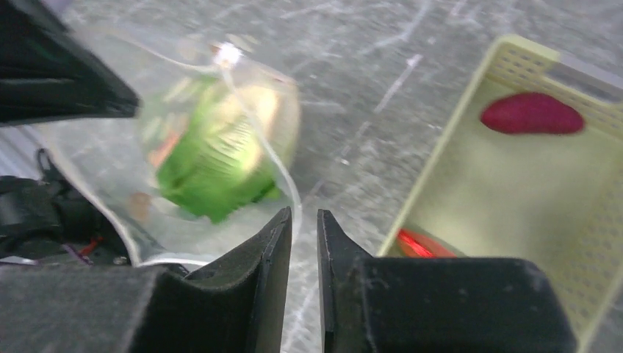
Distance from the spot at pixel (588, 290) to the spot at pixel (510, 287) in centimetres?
That's roughly 40.5 centimeters.
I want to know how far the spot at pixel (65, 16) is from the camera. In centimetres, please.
Depth: 51.1 centimeters.
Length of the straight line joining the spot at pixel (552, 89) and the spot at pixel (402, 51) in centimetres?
It comes to 18.3 centimeters.
